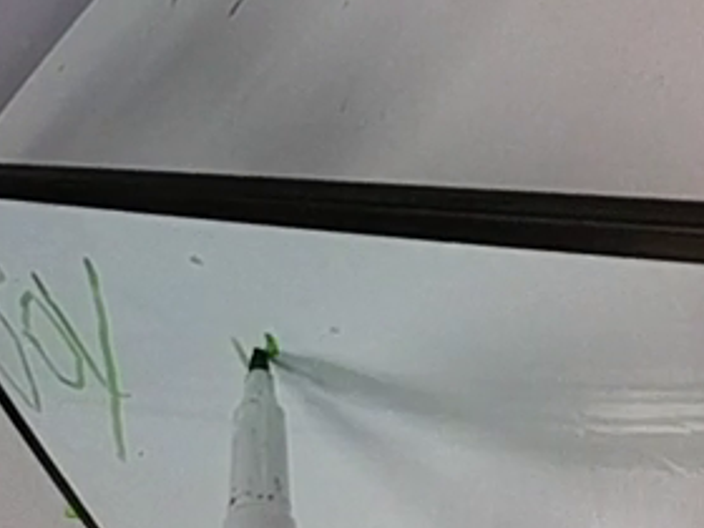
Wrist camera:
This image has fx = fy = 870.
depth from camera for point column 406, row 501
Answer in cm.
around 15.8 centimeters
depth from camera for point column 292, row 61
Answer in cm.
around 47.4 centimeters
depth from camera for point column 240, row 476
Answer in cm.
around 11.9 centimeters
depth from camera for point column 521, row 252
Answer in cm.
around 10.3 centimeters
depth from camera for point column 426, row 177
Answer in cm.
around 39.3 centimeters
depth from camera for point column 531, row 365
Answer in cm.
around 11.7 centimeters
Using depth, how far is point column 531, row 365 from point column 426, row 177, in cm?
around 28.1 centimeters
Give me the depth of point column 302, row 396. Answer in cm.
around 14.8 centimeters
